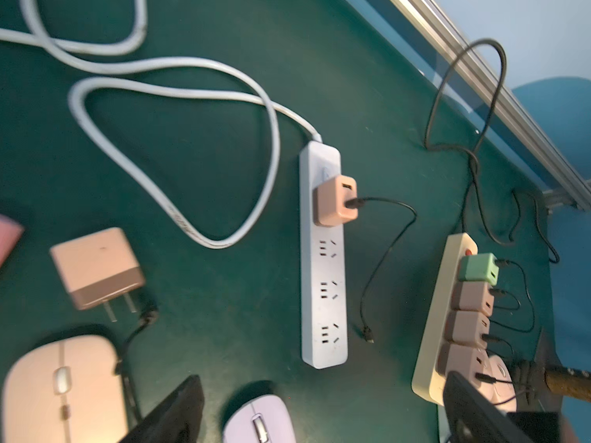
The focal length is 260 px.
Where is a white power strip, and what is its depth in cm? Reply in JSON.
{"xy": [322, 278], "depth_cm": 27.4}
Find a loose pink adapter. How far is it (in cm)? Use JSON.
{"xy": [97, 267], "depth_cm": 18.3}
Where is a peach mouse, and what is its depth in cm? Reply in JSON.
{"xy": [61, 388], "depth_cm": 16.6}
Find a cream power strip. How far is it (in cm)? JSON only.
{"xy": [436, 319], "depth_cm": 37.8}
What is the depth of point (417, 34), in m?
0.427
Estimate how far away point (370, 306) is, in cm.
33.6
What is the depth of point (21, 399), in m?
0.159
